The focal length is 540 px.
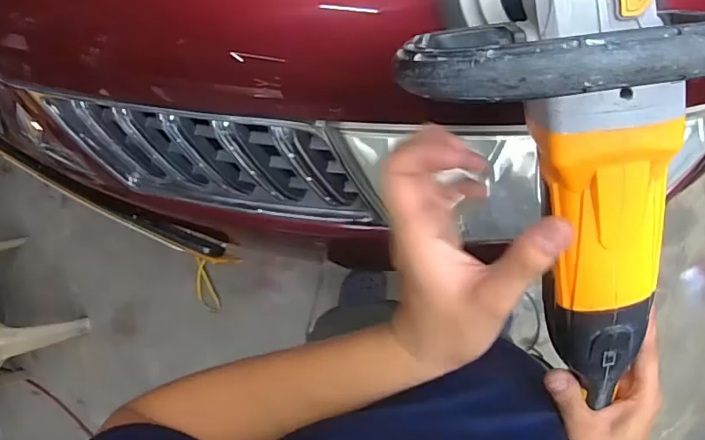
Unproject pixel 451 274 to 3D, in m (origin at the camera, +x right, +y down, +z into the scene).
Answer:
(0.056, 0.031, 0.301)

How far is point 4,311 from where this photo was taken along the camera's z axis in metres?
1.641

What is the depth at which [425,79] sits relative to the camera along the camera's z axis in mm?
222

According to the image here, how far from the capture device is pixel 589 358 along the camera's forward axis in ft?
1.105

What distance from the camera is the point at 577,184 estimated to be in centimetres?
27.9

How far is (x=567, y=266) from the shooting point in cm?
31.2

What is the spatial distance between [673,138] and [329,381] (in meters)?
0.254

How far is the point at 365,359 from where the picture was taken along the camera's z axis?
0.336 meters

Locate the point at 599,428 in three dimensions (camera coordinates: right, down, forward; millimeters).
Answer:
(186, 163, 358)

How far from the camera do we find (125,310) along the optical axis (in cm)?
155.7

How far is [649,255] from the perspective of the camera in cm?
29.7

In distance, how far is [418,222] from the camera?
308 mm

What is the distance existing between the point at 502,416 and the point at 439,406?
0.170ft

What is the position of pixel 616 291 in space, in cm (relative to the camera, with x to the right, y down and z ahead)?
(16.4, 4.7, 30.6)
